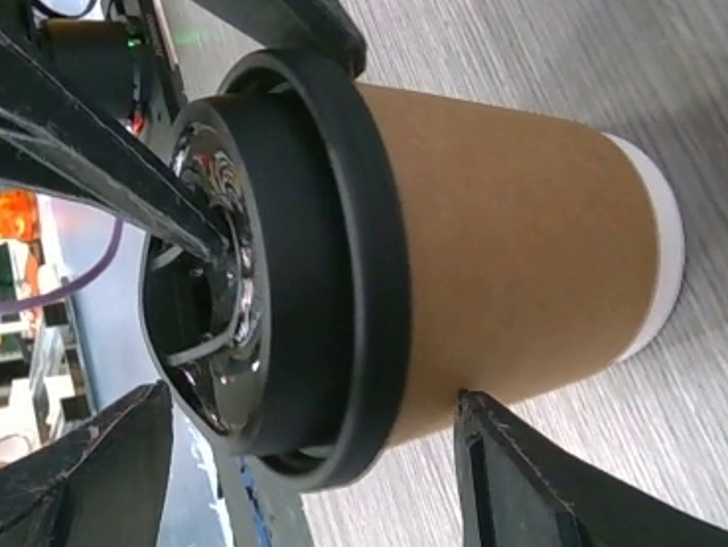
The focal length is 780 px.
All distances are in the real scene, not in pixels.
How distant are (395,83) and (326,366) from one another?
0.168 metres

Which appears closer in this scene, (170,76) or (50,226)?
(170,76)

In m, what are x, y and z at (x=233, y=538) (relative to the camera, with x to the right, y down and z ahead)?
(-0.080, 0.162, 0.461)

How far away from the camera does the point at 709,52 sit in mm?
172

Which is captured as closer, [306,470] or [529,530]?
[529,530]

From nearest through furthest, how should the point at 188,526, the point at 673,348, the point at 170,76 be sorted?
1. the point at 673,348
2. the point at 170,76
3. the point at 188,526

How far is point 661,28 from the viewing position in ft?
0.597

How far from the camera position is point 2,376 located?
3.789 meters

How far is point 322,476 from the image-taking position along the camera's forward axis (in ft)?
0.455

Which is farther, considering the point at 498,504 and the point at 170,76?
the point at 170,76

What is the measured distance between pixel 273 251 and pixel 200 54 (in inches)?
13.39

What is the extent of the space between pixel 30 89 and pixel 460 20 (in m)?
0.152

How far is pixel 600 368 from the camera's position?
179 millimetres

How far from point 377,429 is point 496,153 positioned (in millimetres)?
56

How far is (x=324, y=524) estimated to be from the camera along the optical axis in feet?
1.185

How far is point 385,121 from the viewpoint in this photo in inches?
5.31

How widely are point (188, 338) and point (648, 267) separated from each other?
0.331 feet

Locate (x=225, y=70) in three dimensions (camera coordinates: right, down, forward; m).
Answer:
(-0.072, -0.105, 0.404)

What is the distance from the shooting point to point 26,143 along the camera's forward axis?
0.466 feet

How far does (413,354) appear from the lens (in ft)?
0.426

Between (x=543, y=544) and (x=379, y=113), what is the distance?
0.078 metres

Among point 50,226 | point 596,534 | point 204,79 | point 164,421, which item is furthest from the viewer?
point 50,226

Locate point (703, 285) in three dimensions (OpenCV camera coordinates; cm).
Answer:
(7.7, 0.3, 17.9)
